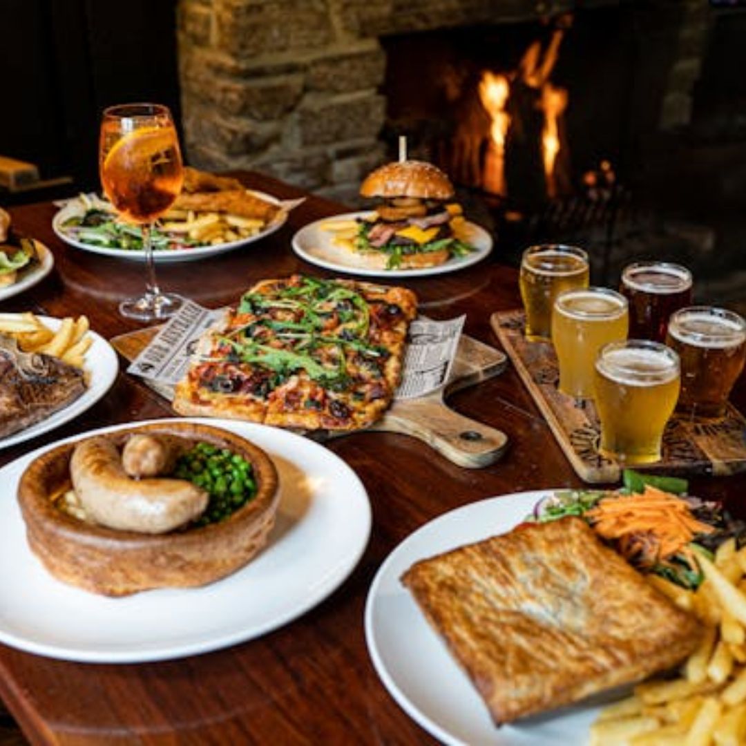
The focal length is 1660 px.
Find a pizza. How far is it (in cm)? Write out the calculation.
Pixel: (301, 355)
Edge pixels: (176, 386), (416, 315)
Span in the image = √((416 - 176)² + (386 - 315)²) = 250 px
Real span ≈ 22.2 cm
Distance from the camera = focal length · real span / span in the image = 1660 · 22.2 / 250 = 147.4 cm
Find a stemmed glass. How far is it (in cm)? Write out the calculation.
Pixel: (141, 186)
Edge pixels: (136, 103), (152, 320)
Span in the image = √((152 - 136)² + (320 - 103)²) = 218 px
Real span ≈ 21.7 cm
Distance from the camera = focal length · real span / span in the image = 1660 · 21.7 / 218 = 165.2 cm
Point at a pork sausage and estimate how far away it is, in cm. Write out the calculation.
Pixel: (130, 492)
Edge pixels: (70, 467), (194, 518)
Span in the image = √((194 - 70)² + (518 - 467)²) = 134 px
Real span ≈ 9.3 cm
Distance from the camera = focal length · real span / span in the image = 1660 · 9.3 / 134 = 115.2 cm
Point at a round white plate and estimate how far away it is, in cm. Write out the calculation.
Pixel: (166, 254)
Edge pixels: (61, 239), (284, 223)
Span in the image = √((284 - 61)² + (239 - 223)²) = 224 px
Real span ≈ 24.8 cm
Distance from the camera = focal length · real span / span in the image = 1660 · 24.8 / 224 = 183.8 cm
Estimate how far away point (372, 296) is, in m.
1.603
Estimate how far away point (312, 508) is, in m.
1.256
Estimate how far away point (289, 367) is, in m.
1.461
